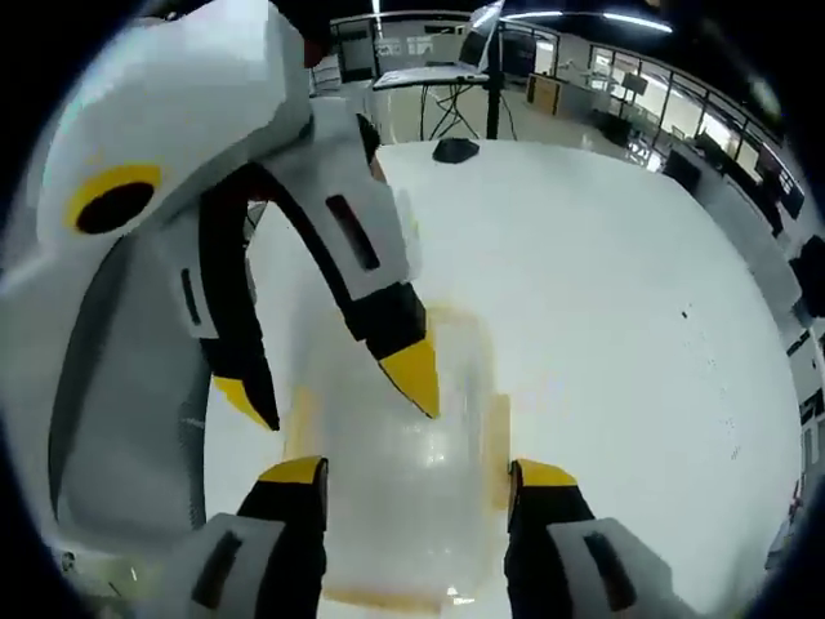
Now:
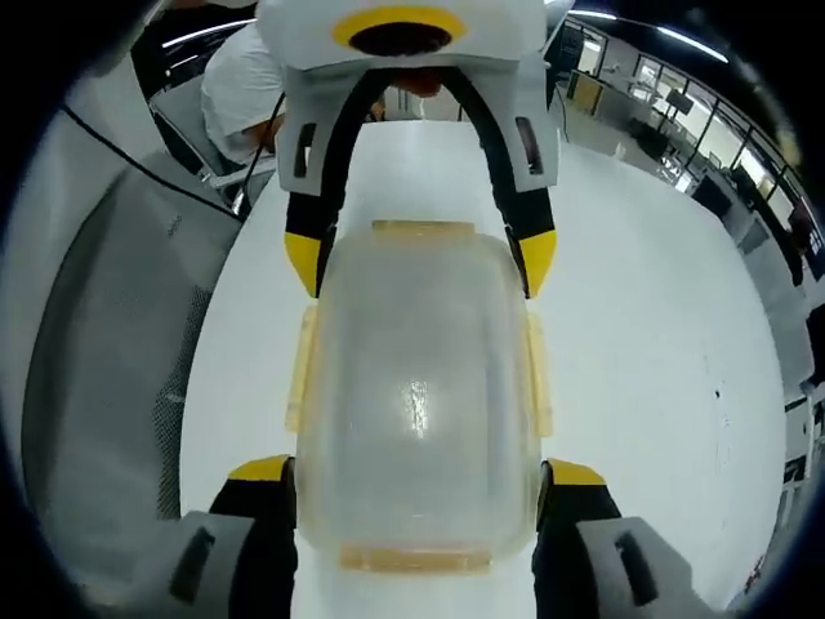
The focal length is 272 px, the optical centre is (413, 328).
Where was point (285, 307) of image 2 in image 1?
[292, 290]
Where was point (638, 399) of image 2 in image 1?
[592, 318]
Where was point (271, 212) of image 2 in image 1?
[272, 229]
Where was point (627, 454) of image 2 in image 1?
[592, 363]
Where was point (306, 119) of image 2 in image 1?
moved
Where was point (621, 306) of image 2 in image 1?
[563, 252]
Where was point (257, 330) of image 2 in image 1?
[271, 309]
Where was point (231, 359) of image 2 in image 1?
hidden
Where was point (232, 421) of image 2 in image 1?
hidden
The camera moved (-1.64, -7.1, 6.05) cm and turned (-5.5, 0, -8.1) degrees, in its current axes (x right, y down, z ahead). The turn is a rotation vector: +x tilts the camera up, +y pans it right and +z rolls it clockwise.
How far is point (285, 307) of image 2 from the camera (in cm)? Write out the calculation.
Same point in image 1: (292, 290)
Lens distortion: too large to triangulate
Depth ≈ 21.9 cm
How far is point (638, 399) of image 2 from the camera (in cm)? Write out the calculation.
Same point in image 1: (592, 318)
Lens distortion: too large to triangulate
Depth ≈ 17.8 cm
